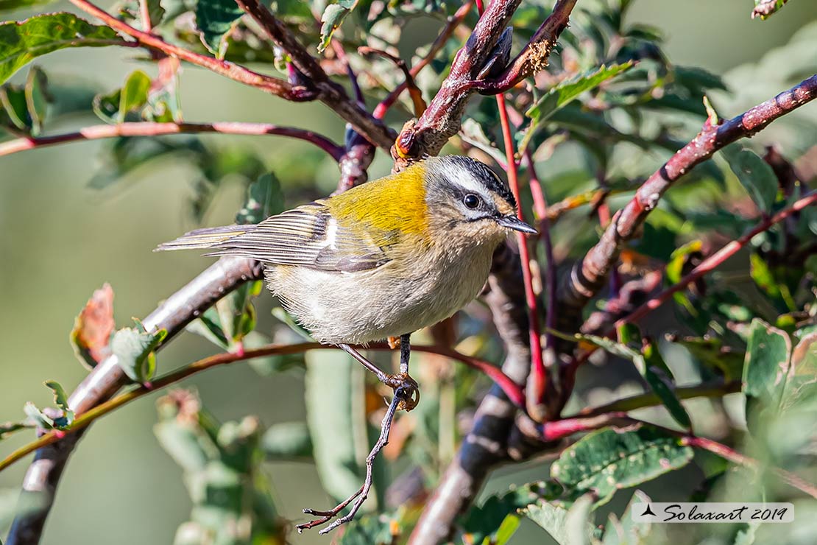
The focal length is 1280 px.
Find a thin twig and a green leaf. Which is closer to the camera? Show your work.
Thin twig: pixel (531, 297), depth ≈ 28.1 cm
Green leaf: pixel (337, 423), depth ≈ 34.7 cm
Depths: 28.1 < 34.7
Closer to the camera: thin twig
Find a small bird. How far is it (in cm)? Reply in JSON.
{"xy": [379, 253], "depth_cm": 31.4}
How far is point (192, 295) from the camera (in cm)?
28.0
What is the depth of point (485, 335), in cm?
39.2
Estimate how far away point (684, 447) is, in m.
0.276
